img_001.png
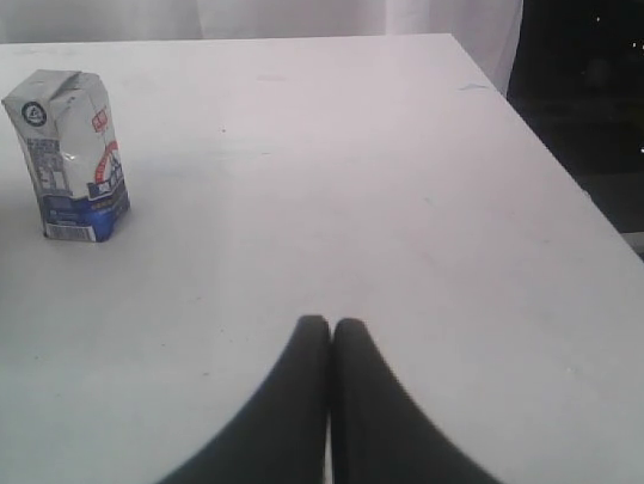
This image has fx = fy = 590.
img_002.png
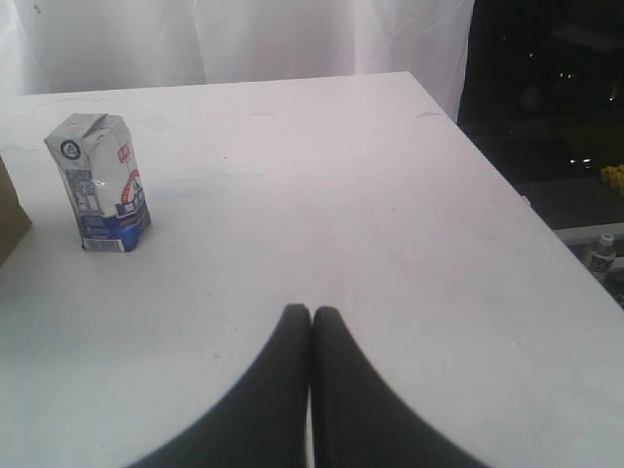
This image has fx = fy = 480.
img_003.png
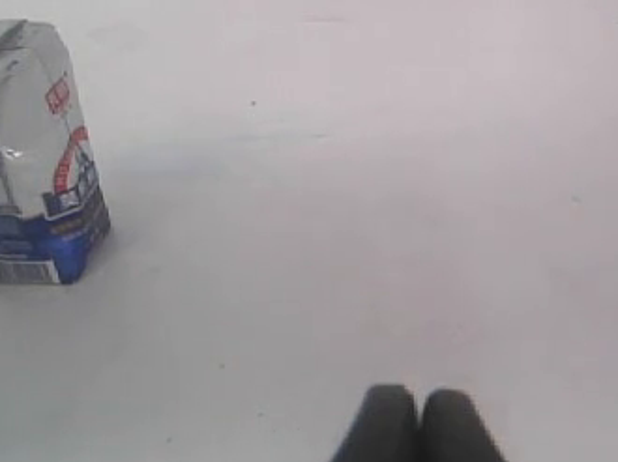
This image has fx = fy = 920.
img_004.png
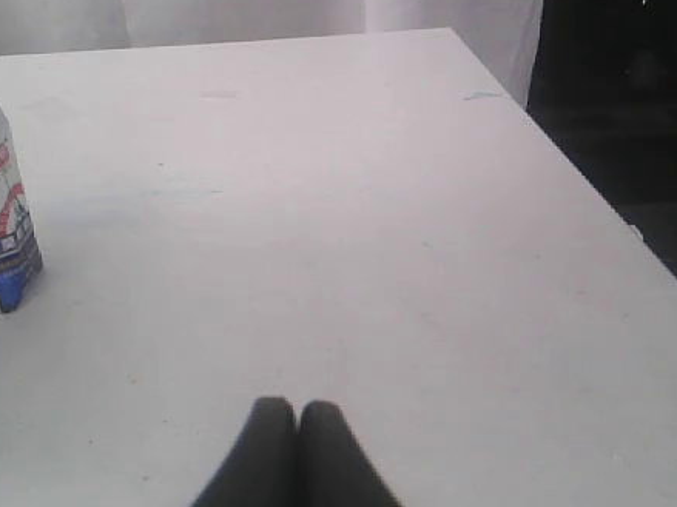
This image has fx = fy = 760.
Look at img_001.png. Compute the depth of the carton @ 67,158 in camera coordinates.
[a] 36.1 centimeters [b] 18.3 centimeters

[a]

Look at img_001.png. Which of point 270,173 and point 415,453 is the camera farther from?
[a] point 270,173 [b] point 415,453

[a]

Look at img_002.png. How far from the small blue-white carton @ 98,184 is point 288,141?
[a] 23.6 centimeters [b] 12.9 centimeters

[a]

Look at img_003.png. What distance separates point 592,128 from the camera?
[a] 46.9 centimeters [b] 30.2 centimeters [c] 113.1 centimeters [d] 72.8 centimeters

[a]

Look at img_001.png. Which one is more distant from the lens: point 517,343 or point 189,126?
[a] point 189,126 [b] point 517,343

[a]

